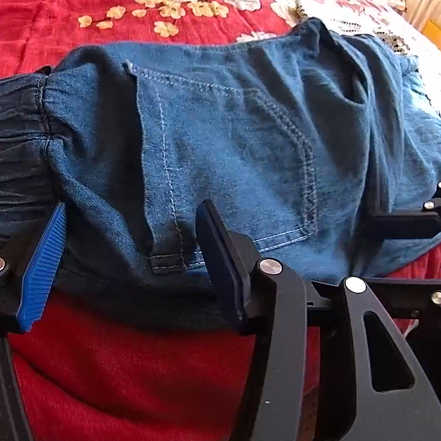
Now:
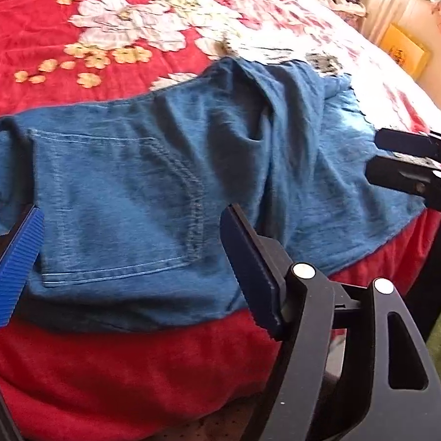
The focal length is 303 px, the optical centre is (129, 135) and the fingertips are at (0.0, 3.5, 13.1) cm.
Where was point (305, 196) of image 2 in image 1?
[399, 171]
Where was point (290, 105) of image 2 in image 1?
[375, 77]
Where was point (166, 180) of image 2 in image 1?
[275, 139]
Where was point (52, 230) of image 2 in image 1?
[161, 195]
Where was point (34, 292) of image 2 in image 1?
[143, 280]
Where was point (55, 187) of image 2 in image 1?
[161, 138]
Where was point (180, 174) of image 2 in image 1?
[291, 132]
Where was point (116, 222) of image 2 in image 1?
[232, 186]
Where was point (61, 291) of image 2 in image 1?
[175, 279]
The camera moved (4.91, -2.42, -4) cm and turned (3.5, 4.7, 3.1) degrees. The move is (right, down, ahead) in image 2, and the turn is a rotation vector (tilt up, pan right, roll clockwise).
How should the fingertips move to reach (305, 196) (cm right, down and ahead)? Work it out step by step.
Match in image 1: (399, 171)
Lens distortion: too large to triangulate
Estimated depth ≈ 22.0 cm
Right of the camera ≈ 14.7 cm
Down from the camera ≈ 5.1 cm
From the fingertips = (right, down, depth) − fingertips = (14.7, 5.1, 22.0) − (0.0, 3.5, 13.1) = (14.7, 1.6, 8.9) cm
Between the fingers? no
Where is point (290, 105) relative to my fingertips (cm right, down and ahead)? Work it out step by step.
Match in image 1: (375, 77)
Lens distortion: too large to triangulate
Estimated depth ≈ 27.0 cm
Right of the camera ≈ 16.0 cm
Down from the camera ≈ -2.9 cm
From the fingertips = (right, down, depth) − fingertips = (16.0, -2.9, 27.0) − (0.0, 3.5, 13.1) = (16.0, -6.4, 13.9) cm
Between the fingers? no
